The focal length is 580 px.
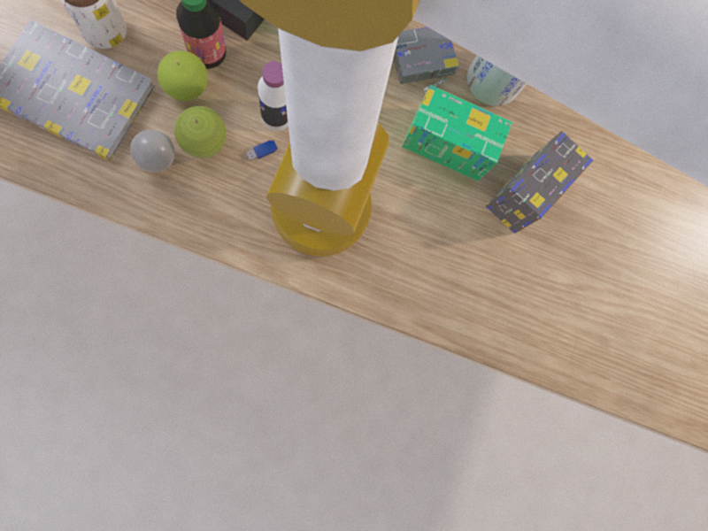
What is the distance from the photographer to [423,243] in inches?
33.04

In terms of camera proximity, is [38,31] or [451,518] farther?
[451,518]

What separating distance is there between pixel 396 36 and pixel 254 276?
0.572 m

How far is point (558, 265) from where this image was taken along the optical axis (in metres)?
0.857

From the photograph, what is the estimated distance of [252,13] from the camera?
0.819 meters

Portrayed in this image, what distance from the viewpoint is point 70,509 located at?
148.6cm

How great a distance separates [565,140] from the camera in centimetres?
78.9

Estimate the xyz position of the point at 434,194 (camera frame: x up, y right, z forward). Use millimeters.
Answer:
(106, 120, 854)

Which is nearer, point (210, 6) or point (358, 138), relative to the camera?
point (358, 138)

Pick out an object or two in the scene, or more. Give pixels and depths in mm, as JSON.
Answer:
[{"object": "bottle", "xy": [273, 96], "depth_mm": 744}, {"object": "box", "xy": [424, 56], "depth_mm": 862}, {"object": "ball", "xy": [152, 150], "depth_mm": 761}]

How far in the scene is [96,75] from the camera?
807mm

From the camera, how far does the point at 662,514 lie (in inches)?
65.29

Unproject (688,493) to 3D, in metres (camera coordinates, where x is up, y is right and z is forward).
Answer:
(-0.664, 0.973, 1.677)

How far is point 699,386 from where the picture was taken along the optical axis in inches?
33.47

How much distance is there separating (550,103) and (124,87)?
0.636m

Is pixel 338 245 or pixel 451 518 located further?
pixel 451 518

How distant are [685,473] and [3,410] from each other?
6.265ft

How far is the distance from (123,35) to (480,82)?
0.522 m
